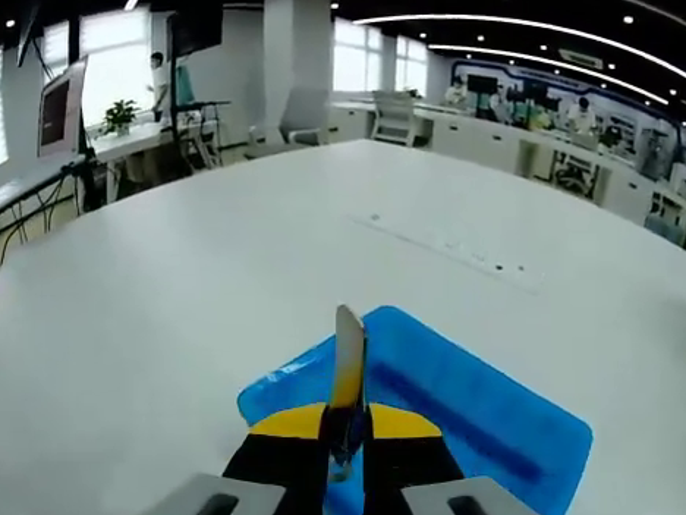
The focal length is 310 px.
In this image, the depth of the blue container at (x=487, y=430) is roughly sixteen centimetres.
The picture puts point (x=260, y=352) at a depth of twenty-three centimetres.
Taking depth into account, the blue container at (x=487, y=430) and point (x=409, y=349) are eight centimetres apart.
Of point (x=500, y=483) and point (x=532, y=138), the more remote from the camera is point (x=532, y=138).
Depth-wise, of point (x=295, y=16) and point (x=409, y=349), the nearer is point (x=409, y=349).
Checking point (x=563, y=421) against point (x=308, y=49), the farther from the camera turns out to be point (x=308, y=49).
Measured in 3D, the distance from point (x=308, y=49) to point (x=532, y=138) is two hundred seventy-two centimetres.
